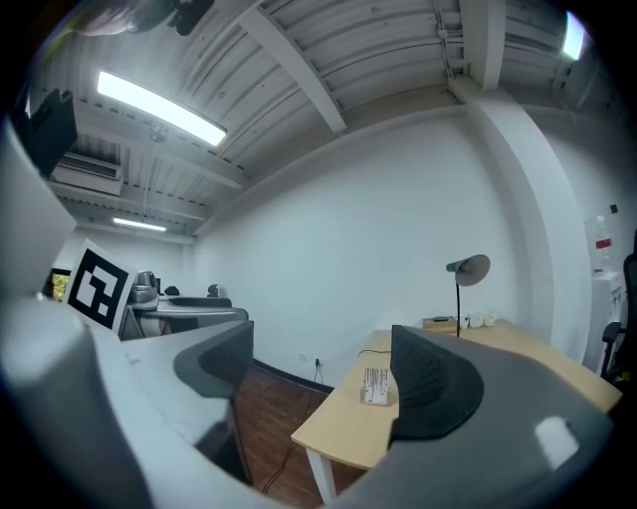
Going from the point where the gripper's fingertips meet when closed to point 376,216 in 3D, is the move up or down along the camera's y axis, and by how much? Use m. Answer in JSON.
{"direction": "up", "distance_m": 0.366}

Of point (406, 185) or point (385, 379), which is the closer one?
point (385, 379)

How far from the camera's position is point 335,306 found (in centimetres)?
131.6

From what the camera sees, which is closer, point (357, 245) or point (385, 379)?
point (385, 379)

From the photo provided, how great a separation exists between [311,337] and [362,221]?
123.5cm

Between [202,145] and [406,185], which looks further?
[202,145]

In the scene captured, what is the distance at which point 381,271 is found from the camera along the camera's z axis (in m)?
1.134

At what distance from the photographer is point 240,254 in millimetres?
2281

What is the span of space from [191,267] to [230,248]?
307.5 centimetres

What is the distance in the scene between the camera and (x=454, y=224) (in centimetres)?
86.7

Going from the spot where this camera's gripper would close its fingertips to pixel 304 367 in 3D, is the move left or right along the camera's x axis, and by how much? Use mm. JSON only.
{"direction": "left", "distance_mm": 161}

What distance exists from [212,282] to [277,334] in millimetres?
2222

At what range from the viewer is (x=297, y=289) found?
157.7cm

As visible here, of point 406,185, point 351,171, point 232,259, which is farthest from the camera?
point 232,259

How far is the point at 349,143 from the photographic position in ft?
4.552

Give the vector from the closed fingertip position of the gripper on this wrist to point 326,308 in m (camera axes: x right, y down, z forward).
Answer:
(0.078, 0.459, 1.255)

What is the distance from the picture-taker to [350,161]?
136.7 cm

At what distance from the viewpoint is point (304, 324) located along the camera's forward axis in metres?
1.486

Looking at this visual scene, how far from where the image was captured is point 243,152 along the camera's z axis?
1903 millimetres

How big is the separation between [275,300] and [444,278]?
1.702m

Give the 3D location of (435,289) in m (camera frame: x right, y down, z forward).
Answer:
(0.824, 0.256, 0.908)

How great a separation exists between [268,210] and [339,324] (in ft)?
5.510

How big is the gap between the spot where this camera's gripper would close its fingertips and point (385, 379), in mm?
507

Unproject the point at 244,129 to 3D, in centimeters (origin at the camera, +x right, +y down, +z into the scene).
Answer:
(-96.0, -159.4, 150.1)

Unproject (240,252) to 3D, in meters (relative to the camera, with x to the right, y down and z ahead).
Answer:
(-1.275, -0.029, 2.289)

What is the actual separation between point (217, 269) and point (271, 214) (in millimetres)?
1894

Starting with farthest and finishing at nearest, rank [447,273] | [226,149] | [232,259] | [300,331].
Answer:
1. [232,259]
2. [226,149]
3. [300,331]
4. [447,273]
